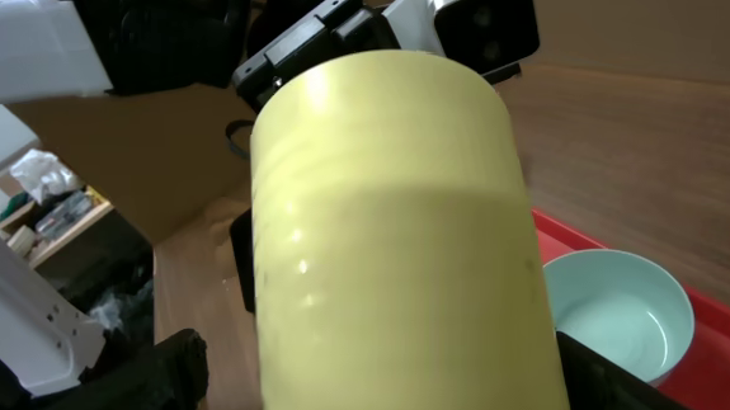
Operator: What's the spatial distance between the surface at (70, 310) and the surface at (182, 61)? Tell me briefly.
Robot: Looks like 30.3 centimeters.
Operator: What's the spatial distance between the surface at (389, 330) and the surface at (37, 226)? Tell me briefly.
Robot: Looks like 242.7 centimeters.
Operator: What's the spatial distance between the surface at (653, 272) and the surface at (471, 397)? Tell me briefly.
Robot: Looks like 33.1 centimeters.
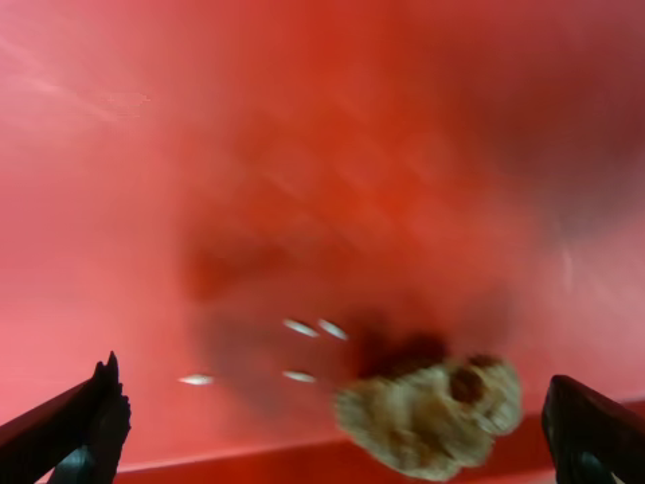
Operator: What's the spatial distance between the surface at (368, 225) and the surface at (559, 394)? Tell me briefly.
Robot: Looks like 6.1 centimeters.
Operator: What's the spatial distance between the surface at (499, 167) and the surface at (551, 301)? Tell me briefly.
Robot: Looks like 4.9 centimeters.
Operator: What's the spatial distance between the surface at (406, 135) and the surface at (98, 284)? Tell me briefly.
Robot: Looks like 9.2 centimeters.
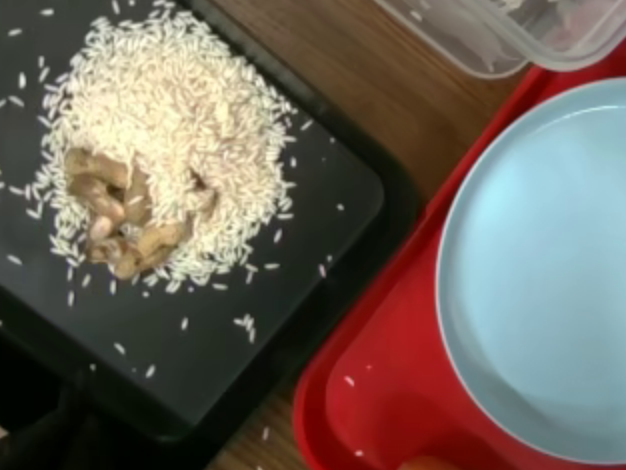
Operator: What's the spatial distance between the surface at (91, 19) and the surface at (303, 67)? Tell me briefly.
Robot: Looks like 9.3 centimeters.
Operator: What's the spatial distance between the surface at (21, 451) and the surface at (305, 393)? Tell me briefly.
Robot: Looks like 23.3 centimeters.
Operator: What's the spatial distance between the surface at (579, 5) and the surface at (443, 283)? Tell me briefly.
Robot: Looks like 13.4 centimeters.
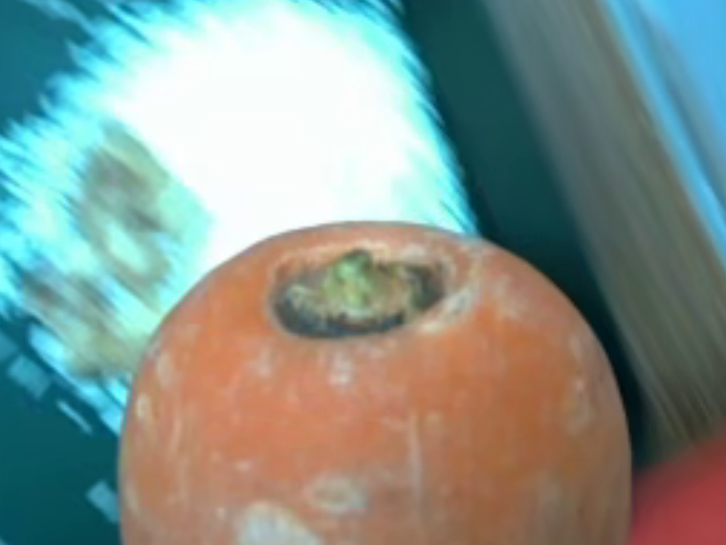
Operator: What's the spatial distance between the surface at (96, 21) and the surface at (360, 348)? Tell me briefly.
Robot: Looks like 19.9 centimeters.
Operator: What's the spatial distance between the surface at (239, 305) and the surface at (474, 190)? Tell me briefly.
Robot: Looks like 17.9 centimeters.
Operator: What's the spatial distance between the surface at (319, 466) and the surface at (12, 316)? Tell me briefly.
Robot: Looks like 18.8 centimeters.
